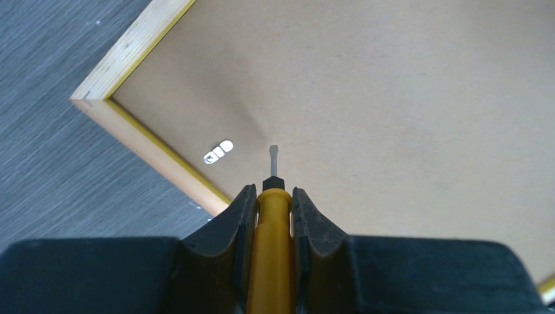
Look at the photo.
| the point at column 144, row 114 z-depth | 0.194 metres |
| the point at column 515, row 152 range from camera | 0.232 metres |
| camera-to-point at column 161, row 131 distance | 0.200 metres |
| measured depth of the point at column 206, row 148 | 0.207 metres |
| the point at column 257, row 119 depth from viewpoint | 0.203 metres |
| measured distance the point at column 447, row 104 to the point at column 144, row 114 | 0.221 metres |
